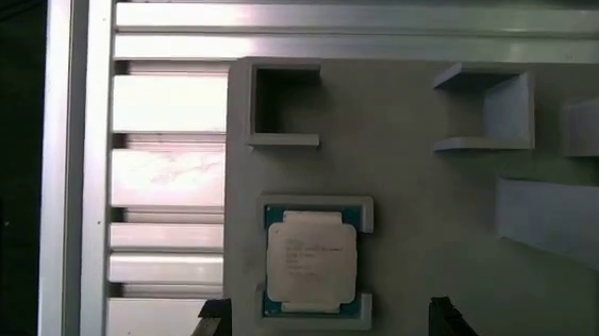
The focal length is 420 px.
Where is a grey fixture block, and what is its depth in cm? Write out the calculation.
Pixel: (503, 86)
Endpoints: (482, 63), (484, 148)
Size in the image = √((484 − 482)² + (148 − 63)²) = 85 px
Real size ≈ 3.7 cm
Depth = focal length × real size / size in the image = 420 × 3.7 / 85 = 18.3 cm
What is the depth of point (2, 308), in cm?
105.0
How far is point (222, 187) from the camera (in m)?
0.226
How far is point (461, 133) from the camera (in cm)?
22.1
